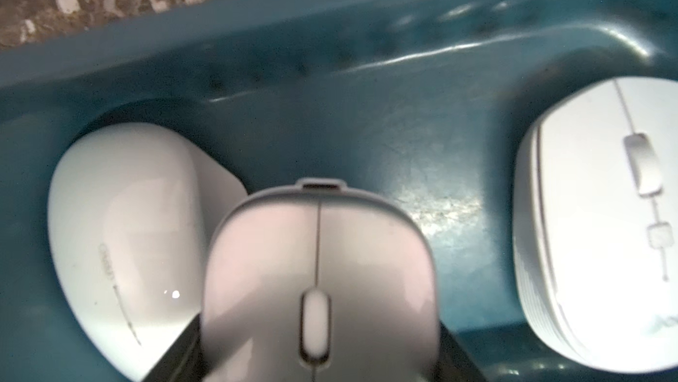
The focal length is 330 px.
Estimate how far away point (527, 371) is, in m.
0.140
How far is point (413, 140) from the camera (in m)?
0.120
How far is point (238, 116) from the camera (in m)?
0.120
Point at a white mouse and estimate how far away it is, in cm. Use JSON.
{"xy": [624, 221], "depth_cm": 9.9}
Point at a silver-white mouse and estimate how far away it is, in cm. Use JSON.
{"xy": [321, 325], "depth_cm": 6.9}
